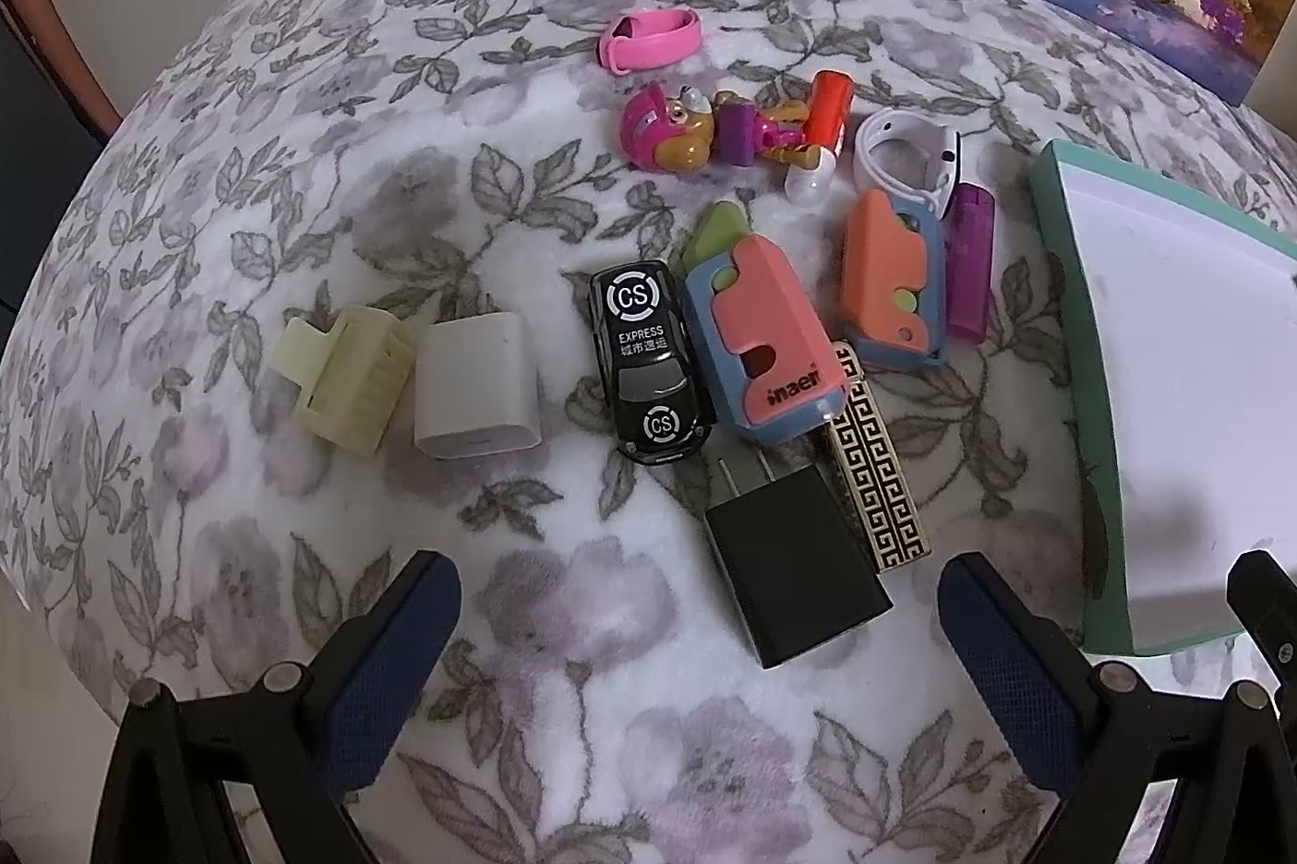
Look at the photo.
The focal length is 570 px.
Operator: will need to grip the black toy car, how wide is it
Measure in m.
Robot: 0.030
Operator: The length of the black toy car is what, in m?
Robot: 0.068
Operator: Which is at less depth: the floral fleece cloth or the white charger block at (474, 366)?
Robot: white charger block
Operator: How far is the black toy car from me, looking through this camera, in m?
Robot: 0.179
